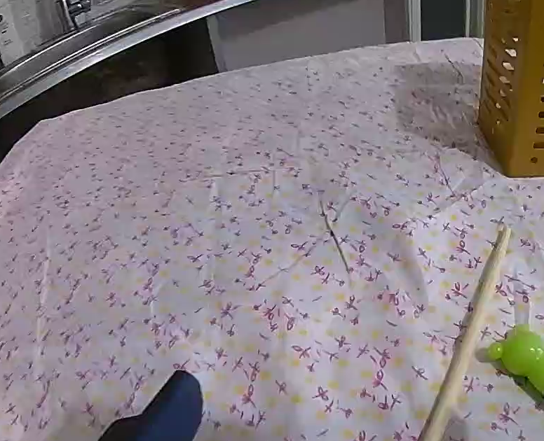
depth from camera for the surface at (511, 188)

About 0.223 m.

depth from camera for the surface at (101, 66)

About 0.830 m.

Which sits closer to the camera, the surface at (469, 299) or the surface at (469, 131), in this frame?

The surface at (469, 299).

